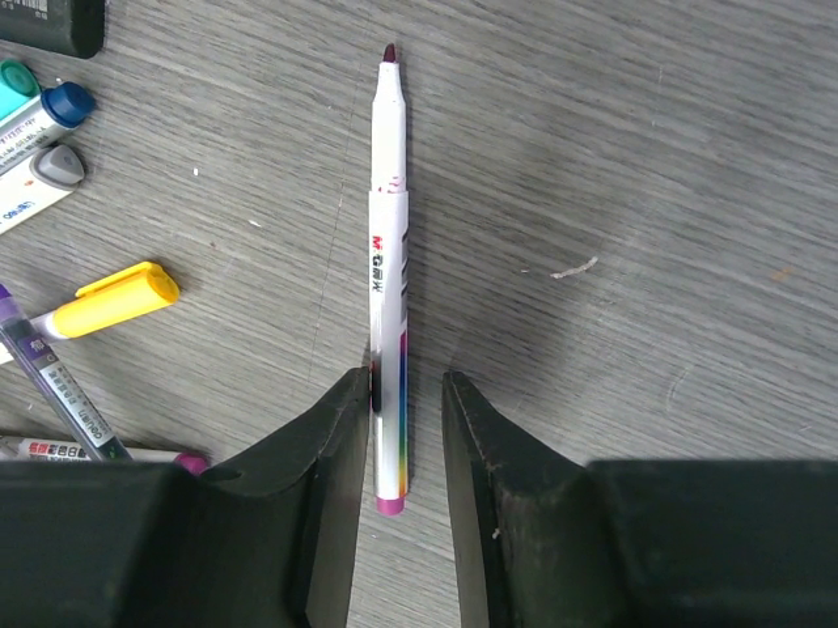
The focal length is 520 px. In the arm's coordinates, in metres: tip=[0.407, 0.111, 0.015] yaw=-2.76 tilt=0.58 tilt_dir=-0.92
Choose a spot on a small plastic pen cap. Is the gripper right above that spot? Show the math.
Small plastic pen cap: at (138, 291)
Spot straight below the gripper: (404, 381)
Offset right in the image ≈ -0.078 m
Offset up in the image ≈ 0.026 m
Image right, in the arm's axes = (cos(yaw), sin(yaw)) = (cos(-2.76), sin(-2.76)) = (-0.928, -0.372)
Image up, in the arm's axes = (-sin(yaw), cos(yaw)) = (0.372, -0.928)
Move = offset right × image right + offset up × image up = -0.078 × (-0.928, -0.372) + 0.026 × (0.372, -0.928) = (0.082, 0.005) m
Goal = tip + move = (0.407, 0.111) + (0.082, 0.005) = (0.489, 0.116) m
Length of the move = √(0.082² + 0.005²) = 0.082 m
Lined up (within 0.02 m)? 0.082 ≥ 0.02, so no
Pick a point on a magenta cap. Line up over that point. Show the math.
Magenta cap: at (388, 506)
Spot straight below the gripper: (404, 381)
Offset right in the image ≈ -0.005 m
Offset up in the image ≈ -0.041 m
Image right, in the arm's axes = (cos(yaw), sin(yaw)) = (cos(-2.76), sin(-2.76)) = (-0.928, -0.372)
Image up, in the arm's axes = (-sin(yaw), cos(yaw)) = (0.372, -0.928)
Move = offset right × image right + offset up × image up = -0.005 × (-0.928, -0.372) + (-0.041) × (0.372, -0.928) = (-0.011, 0.040) m
Goal = tip + move = (0.407, 0.111) + (-0.011, 0.040) = (0.396, 0.151) m
Length of the move = √((-0.011)² + 0.040²) = 0.041 m
Lined up already (within 0.02 m)? 0.041 ≥ 0.02, so no
